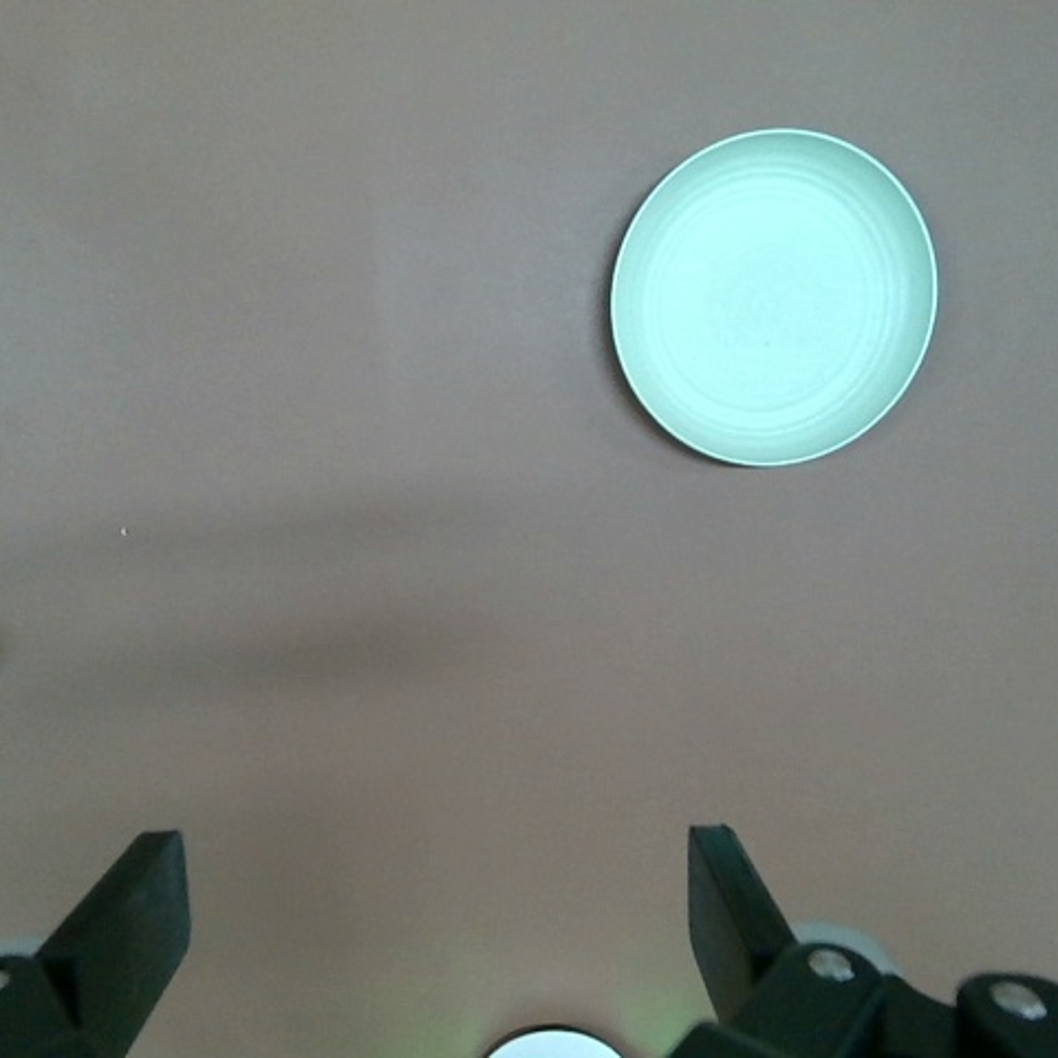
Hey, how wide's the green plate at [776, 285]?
0.227 m

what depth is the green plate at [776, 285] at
0.602 m

